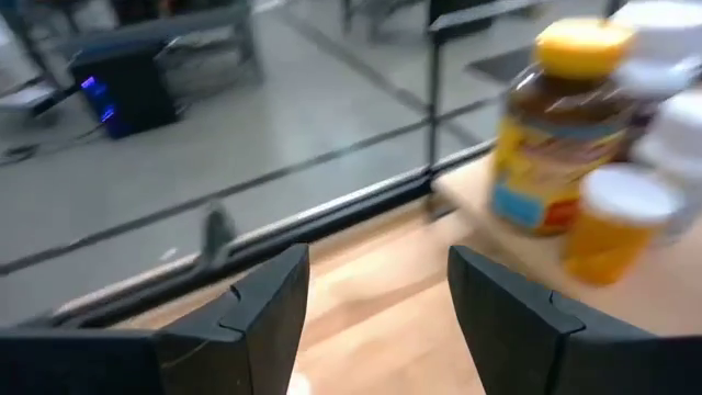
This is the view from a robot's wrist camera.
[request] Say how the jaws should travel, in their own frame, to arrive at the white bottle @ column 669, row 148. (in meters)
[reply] 0.181 right, 0.012 up, 0.115 forward
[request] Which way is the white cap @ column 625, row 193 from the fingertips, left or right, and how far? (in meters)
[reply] 0.144 right
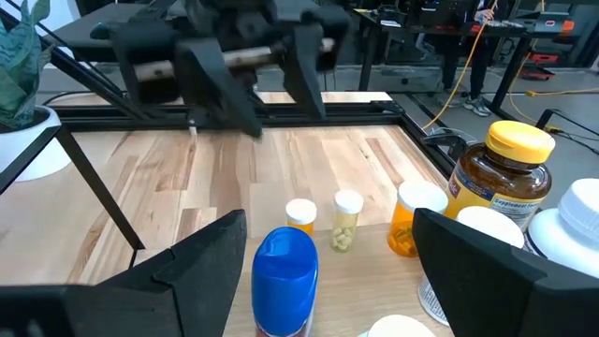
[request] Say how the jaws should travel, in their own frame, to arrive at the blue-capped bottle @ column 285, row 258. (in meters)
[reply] 0.023 left, 0.059 down, 0.056 forward
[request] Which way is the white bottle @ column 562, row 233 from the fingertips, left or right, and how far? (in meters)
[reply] 0.159 right
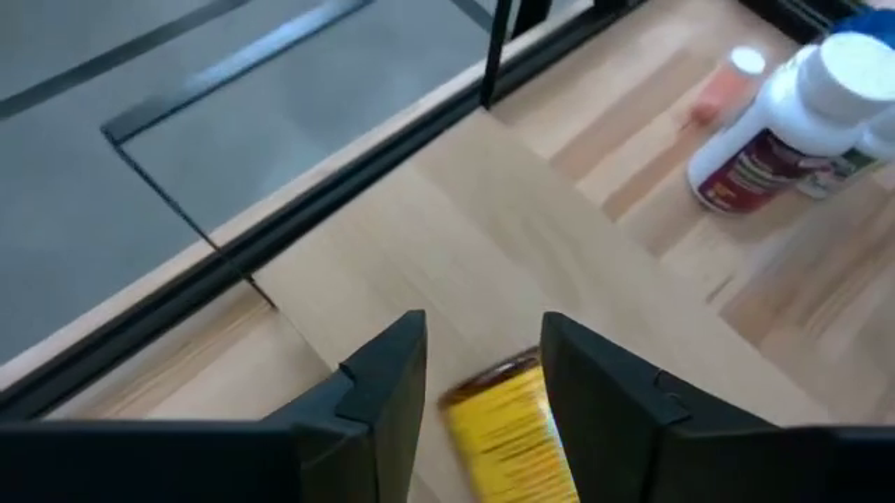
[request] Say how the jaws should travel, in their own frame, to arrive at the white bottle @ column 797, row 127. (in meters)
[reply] 0.199 right, 0.035 up, 0.184 forward
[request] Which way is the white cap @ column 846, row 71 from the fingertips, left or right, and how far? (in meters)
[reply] 0.207 right
